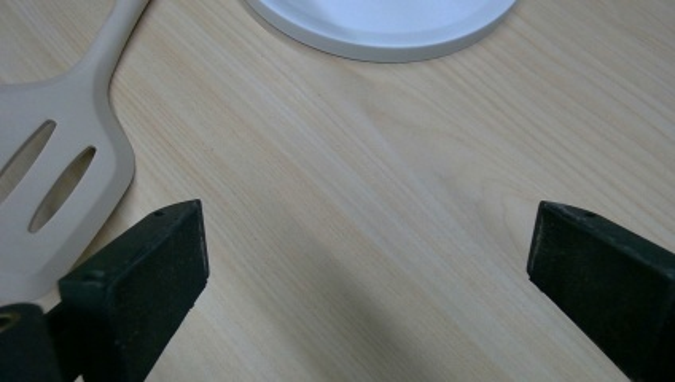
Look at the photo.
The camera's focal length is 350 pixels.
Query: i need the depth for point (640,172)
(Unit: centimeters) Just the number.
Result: 19.4
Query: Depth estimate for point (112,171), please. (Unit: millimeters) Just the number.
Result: 166
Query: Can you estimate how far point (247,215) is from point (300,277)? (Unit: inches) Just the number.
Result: 1.6
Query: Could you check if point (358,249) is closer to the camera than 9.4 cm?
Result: no
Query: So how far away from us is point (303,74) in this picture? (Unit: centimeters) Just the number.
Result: 20.1
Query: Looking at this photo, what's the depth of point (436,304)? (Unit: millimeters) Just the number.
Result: 165
